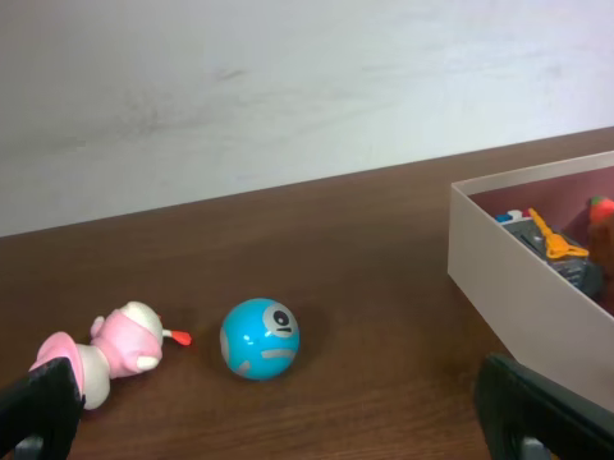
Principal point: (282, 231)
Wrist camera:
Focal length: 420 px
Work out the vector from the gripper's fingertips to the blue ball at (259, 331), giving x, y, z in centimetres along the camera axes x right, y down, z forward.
-1.5, 3.6, 19.3
